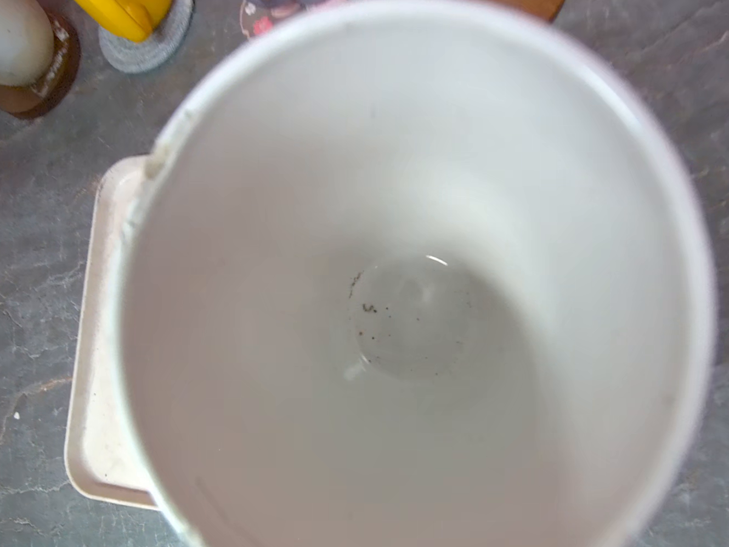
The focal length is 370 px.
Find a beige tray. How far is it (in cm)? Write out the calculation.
Position in the image: (105, 472)
Opposite edges: (102, 178), (110, 501)
Span in pixels = √((110 − 102)² + (501 − 178)²) = 323 px
Physical span ≈ 26.0 cm
Depth = focal length × physical span ÷ span in pixels = 370 × 26.0 ÷ 323 = 29.8 cm
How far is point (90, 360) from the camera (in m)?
0.324
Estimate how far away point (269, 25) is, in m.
0.325
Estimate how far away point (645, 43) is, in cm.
25.5
